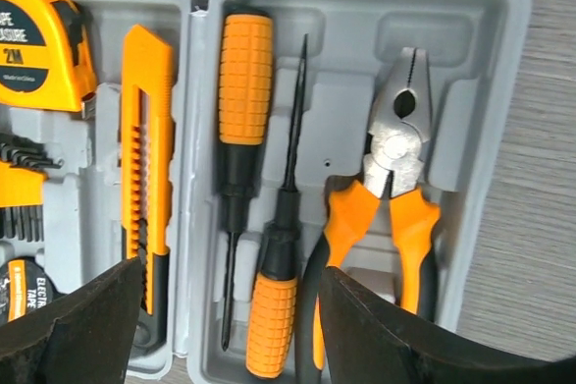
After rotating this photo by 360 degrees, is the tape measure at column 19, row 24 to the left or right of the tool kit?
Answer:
left
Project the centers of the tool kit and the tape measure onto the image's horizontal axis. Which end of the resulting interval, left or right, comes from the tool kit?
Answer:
right
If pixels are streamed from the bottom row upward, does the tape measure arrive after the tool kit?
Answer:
yes
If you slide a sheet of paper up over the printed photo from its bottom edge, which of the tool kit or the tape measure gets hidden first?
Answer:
the tool kit
